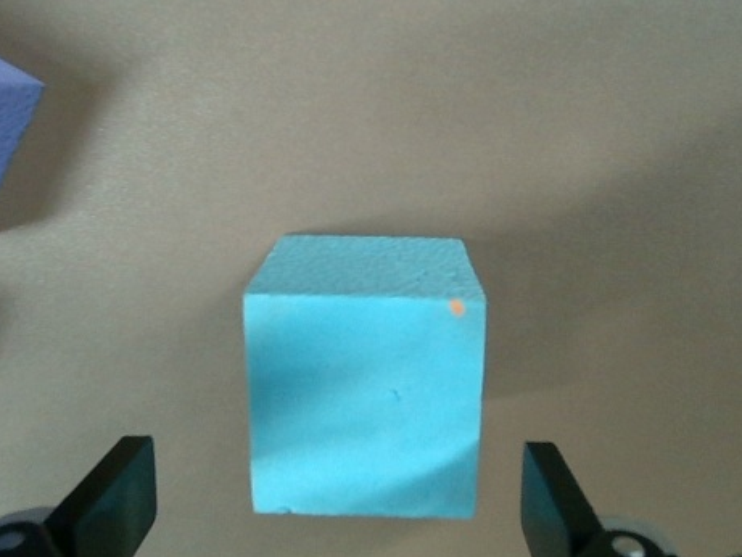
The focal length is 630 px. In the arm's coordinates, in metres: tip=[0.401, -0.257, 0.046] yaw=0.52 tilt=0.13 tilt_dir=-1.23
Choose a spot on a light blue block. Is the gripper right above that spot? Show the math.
Light blue block: at (364, 327)
Spot straight below the gripper: (339, 472)
Gap right in the picture ≈ 0.008 m
Gap up in the picture ≈ 0.043 m
Picture right, in the arm's axes = (cos(yaw), sin(yaw)) = (cos(0.52), sin(0.52)) = (0.868, 0.497)
Picture up, in the arm's axes = (-sin(yaw), cos(yaw)) = (-0.497, 0.868)
Move = gap right × picture right + gap up × picture up = 0.008 × (0.868, 0.497) + 0.043 × (-0.497, 0.868) = (-0.014, 0.041) m
New position = tip + move = (0.401, -0.257) + (-0.014, 0.041) = (0.387, -0.216) m
Length of the move = √((-0.014)² + 0.041²) = 0.043 m
Lined up (within 0.02 m)? 0.043 ≥ 0.02, so no
